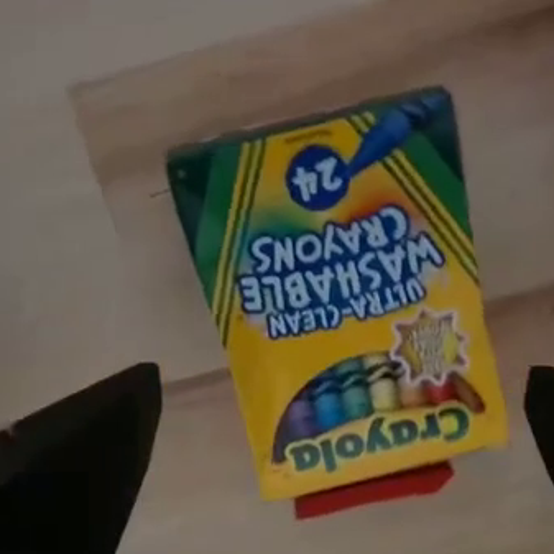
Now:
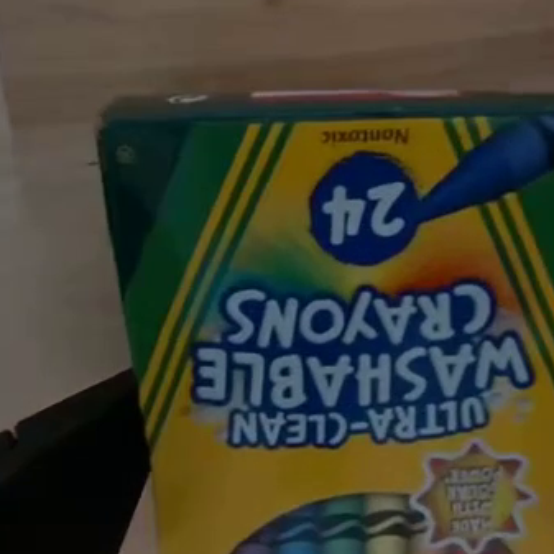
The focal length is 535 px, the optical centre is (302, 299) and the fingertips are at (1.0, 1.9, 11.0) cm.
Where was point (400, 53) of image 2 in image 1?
[316, 91]
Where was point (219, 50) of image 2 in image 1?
[213, 112]
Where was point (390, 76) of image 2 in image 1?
[317, 101]
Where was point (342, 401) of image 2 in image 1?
[332, 297]
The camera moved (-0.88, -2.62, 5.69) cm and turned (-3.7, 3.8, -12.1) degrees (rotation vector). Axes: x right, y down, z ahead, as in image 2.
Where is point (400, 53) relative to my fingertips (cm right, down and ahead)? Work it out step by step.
Same point in image 1: (316, 91)
Lens distortion: small
With the camera's turn undone = (316, 91) rotated by (3.7, -3.8, 12.1) degrees = (329, 55)
Shift in x = 329 - 400 = -71 px
Pixels from centre = 329 - 302 = 27 px
Depth = (focal length * move right - pixels from centre * move ahead) / shift = (535 * (-0.88) - 27 * 5.69) / (-71) = (-470.8 - 153.63) / (-71) = -624.43 / (-71) = 8.8 cm
Right of the camera = (x - centre x) * depth / focal length = (400 - 302) * 8.8 / 535 = 1.6 cm
Down from the camera = (y - centre y) * depth / focal length = (53 - 299) * 8.8 / 535 = -4.0 cm
Offset = (right, down, depth) - fingertips = (1.6, -4.0, 8.8) - (1.0, 1.9, 11.0) = (0.6, -5.9, -2.2) cm
Between the fingers? no
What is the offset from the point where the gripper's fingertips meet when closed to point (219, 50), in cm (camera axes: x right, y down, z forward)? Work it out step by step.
Same point in image 1: (213, 112)
Lens distortion: small
With the camera's turn undone = (213, 112) rotated by (3.7, -3.8, 12.1) degrees = (220, 51)
Shift in x = 220 - 219 = 1 px, too small to triangulate
Estimated depth ≈ 9.2 cm
Right of the camera = (x - centre x) * depth / focal length = (219 - 302) * 9.2 / 535 = -1.4 cm
Down from the camera = (y - centre y) * depth / focal length = (50 - 299) * 9.2 / 535 = -4.3 cm
Offset = (right, down, depth) - fingertips = (-1.4, -4.3, 9.2) - (1.0, 1.9, 11.0) = (-2.4, -6.2, -1.8) cm
Between the fingers? no
